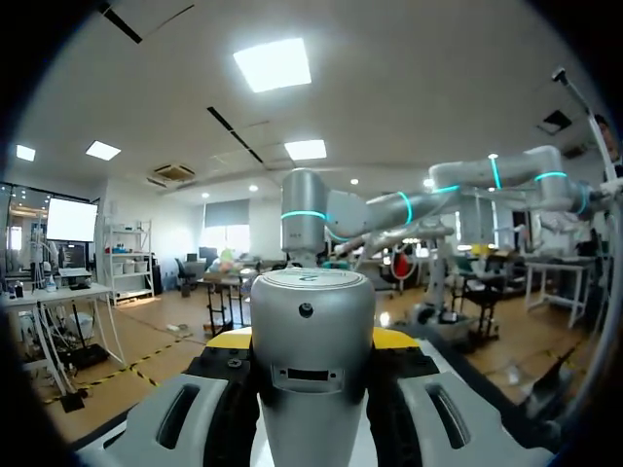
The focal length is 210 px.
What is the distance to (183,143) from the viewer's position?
2.340m

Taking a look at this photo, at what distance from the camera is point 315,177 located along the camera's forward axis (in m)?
0.456

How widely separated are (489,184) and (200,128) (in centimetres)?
294.5

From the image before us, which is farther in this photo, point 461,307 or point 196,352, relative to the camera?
point 461,307

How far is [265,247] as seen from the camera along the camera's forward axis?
16.526ft

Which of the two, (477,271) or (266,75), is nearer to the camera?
(266,75)

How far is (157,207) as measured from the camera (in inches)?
158.47

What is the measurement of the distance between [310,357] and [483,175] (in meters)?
0.690

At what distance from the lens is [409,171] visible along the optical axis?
3729 mm

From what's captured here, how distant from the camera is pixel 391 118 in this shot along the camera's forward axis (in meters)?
2.170

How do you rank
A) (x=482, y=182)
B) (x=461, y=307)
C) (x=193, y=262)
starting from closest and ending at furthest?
1. (x=482, y=182)
2. (x=461, y=307)
3. (x=193, y=262)

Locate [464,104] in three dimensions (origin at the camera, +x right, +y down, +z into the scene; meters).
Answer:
(1.757, -1.608, 1.548)

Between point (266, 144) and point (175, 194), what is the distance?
3081 millimetres

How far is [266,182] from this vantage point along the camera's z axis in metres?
4.235

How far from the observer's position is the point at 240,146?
9.207 feet

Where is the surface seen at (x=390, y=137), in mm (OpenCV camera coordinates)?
(1111, -1531, 2656)

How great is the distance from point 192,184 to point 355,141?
3.644 meters

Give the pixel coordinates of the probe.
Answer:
(311, 409)
